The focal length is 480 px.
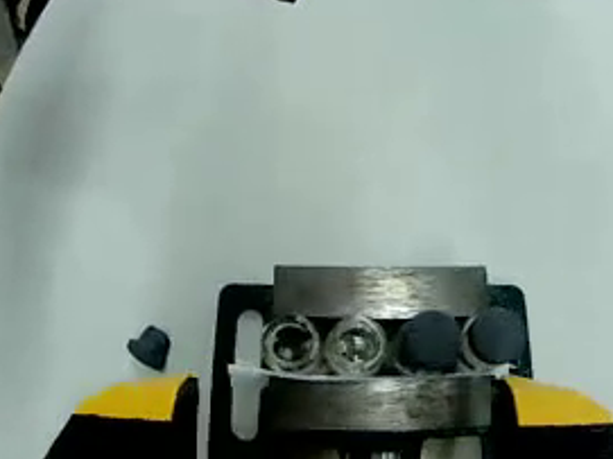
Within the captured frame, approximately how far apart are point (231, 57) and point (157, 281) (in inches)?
5.58

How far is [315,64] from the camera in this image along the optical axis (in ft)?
0.89

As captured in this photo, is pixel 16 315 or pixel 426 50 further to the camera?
pixel 426 50

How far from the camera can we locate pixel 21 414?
19.6 centimetres

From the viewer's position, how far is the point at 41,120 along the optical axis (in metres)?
0.27

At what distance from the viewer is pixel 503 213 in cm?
22.6

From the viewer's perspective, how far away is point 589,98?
0.825 ft

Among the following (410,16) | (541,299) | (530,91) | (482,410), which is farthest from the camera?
(410,16)

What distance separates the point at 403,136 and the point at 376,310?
11.5cm

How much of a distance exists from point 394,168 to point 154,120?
0.448ft

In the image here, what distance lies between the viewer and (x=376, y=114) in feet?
0.83

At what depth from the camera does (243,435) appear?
7.53 inches

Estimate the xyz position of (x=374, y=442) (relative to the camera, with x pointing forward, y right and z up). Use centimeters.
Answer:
(15.6, 2.2, -7.5)

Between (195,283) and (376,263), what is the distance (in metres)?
0.09

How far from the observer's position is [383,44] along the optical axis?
0.27 m

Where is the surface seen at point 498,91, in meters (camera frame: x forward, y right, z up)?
(0.256, 0.113, 0.078)

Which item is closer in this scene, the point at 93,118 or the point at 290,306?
the point at 290,306

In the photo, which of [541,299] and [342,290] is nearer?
[342,290]

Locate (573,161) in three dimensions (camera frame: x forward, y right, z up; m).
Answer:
(0.235, 0.148, 0.033)

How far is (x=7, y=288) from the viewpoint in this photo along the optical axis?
223mm

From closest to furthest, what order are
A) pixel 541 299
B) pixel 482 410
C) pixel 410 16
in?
pixel 482 410
pixel 541 299
pixel 410 16

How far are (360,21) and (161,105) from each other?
135mm
